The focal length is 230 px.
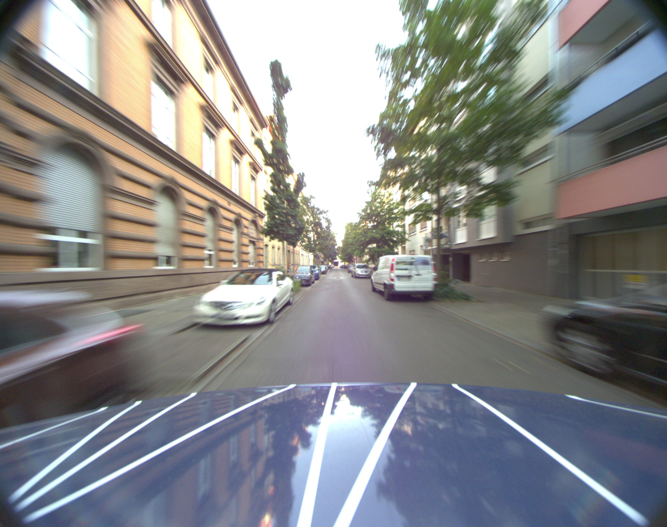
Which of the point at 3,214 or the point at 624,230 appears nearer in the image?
the point at 3,214

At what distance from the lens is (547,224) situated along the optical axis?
9380 millimetres

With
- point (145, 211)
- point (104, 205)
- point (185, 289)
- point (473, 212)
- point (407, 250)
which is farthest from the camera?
point (407, 250)

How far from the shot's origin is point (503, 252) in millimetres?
11638

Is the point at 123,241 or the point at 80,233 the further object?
the point at 123,241

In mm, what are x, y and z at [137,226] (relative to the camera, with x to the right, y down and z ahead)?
(-6460, -1302, 7653)

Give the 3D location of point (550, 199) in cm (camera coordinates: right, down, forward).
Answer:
(838, -258, 911)

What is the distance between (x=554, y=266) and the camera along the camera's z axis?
8.86 m

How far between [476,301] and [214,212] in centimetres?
1343

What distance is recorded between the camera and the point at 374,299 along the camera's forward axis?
11.0m

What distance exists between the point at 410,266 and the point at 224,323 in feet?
21.8

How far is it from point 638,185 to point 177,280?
47.3 feet

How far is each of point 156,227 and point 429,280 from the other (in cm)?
1038

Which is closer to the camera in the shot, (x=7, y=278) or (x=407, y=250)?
(x=7, y=278)

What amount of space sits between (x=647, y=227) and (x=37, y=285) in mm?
14981

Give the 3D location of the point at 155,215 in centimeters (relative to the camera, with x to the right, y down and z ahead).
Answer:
(-687, -194, 895)

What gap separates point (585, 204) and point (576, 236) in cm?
204

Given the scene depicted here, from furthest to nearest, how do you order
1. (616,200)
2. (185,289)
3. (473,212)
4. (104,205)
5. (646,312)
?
(473,212) → (185,289) → (104,205) → (616,200) → (646,312)

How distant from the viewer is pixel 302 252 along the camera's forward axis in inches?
1704

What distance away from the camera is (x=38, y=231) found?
5123mm

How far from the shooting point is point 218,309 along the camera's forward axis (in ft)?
17.9

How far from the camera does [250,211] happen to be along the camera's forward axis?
696 inches

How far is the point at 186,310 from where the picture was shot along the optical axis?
795cm
